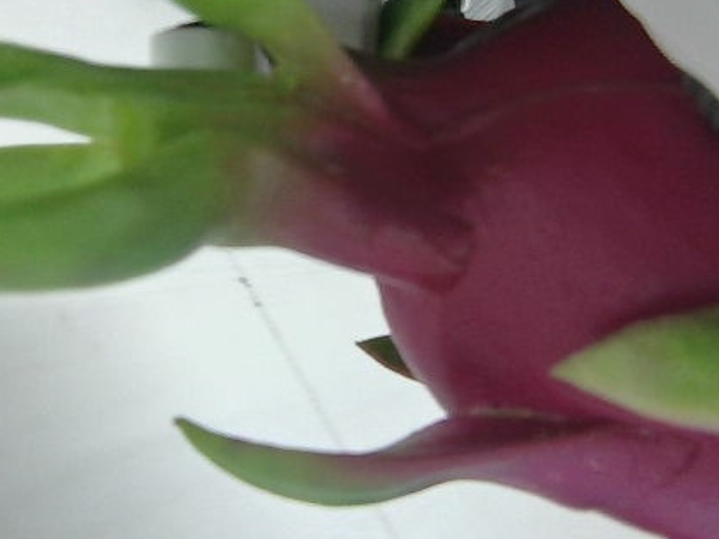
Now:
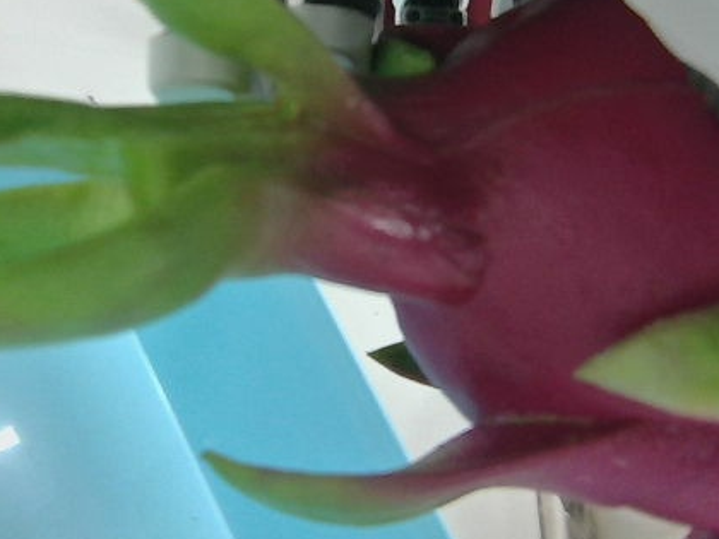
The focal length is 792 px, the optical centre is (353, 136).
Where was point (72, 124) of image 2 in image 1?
moved
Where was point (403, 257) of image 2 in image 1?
moved
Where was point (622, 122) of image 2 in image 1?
moved
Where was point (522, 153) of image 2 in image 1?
moved
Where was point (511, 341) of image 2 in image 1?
moved
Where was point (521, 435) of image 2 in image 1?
on the gripper
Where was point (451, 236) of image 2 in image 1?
moved
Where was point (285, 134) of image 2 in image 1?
moved
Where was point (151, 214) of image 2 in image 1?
moved
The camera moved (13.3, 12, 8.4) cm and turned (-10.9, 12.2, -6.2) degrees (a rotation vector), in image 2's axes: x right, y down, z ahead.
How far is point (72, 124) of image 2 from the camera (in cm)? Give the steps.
Same point in image 1: it moved, so can't triangulate
Depth by eye ≈ 9.1 cm
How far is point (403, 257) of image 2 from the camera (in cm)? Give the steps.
Same point in image 1: it moved, so can't triangulate
Depth by eye ≈ 9.3 cm
